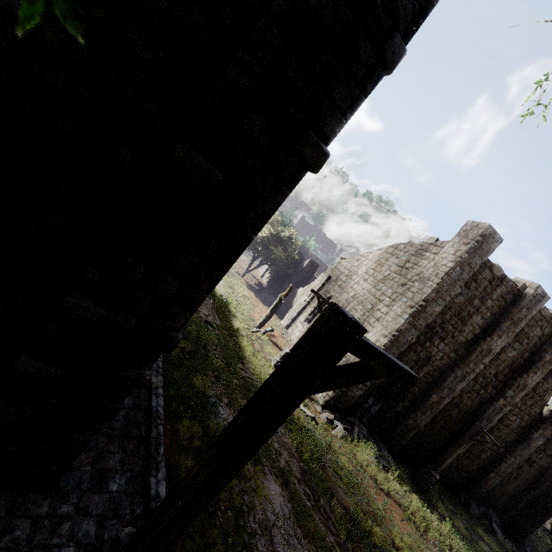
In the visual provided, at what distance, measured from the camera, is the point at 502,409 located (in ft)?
55.8

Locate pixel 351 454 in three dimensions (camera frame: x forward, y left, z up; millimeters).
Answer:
(12406, -3392, -8006)

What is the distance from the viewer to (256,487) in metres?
7.33

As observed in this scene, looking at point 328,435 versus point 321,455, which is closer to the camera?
point 321,455

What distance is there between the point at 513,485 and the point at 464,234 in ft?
66.2

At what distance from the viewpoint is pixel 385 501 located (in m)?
11.1

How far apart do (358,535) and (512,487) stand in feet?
66.9

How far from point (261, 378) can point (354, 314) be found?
8055mm

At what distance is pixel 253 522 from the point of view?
258 inches

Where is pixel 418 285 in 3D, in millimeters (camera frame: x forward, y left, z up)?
(14406, -7451, -518)

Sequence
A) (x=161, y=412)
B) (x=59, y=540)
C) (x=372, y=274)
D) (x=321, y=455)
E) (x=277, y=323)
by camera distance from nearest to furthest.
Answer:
1. (x=59, y=540)
2. (x=161, y=412)
3. (x=321, y=455)
4. (x=372, y=274)
5. (x=277, y=323)

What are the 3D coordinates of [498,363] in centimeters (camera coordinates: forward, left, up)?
(1630, -1311, -517)

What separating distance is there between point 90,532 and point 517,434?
81.9 feet

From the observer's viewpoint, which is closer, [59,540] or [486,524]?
[59,540]

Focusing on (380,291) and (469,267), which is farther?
(380,291)

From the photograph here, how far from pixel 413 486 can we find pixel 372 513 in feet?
21.3

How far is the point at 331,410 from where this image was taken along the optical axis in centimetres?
1482

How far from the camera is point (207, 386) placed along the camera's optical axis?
9539mm

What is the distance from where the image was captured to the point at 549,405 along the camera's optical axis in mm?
19312

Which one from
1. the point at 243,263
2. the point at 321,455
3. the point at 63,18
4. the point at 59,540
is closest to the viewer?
the point at 63,18

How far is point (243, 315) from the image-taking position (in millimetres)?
19234

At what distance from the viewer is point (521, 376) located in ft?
54.1

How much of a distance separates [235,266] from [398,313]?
2118 centimetres
